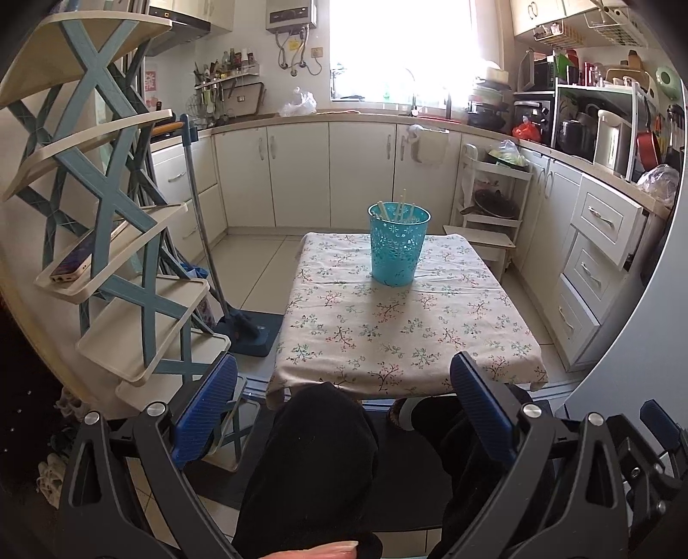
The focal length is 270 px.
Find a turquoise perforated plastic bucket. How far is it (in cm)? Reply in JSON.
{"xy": [395, 243], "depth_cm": 52.8}
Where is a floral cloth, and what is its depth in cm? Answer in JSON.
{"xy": [366, 336], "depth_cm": 46.8}
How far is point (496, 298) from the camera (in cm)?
54.9
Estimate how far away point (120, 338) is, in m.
0.344
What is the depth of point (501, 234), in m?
1.238
